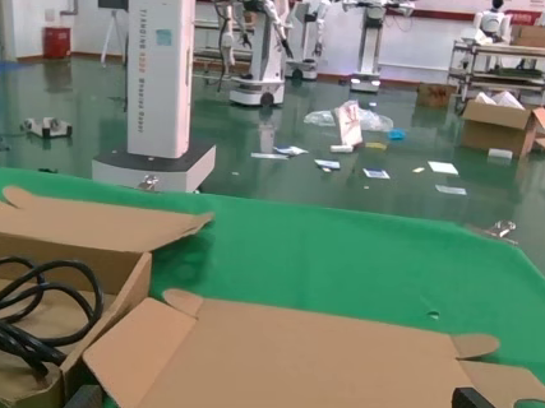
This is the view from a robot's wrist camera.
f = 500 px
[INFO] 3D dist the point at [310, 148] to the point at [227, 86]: 8 feet.
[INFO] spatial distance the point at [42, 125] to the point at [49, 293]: 13 feet.
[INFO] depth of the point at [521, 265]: 2 feet.
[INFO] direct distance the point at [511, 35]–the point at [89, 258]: 21 feet.
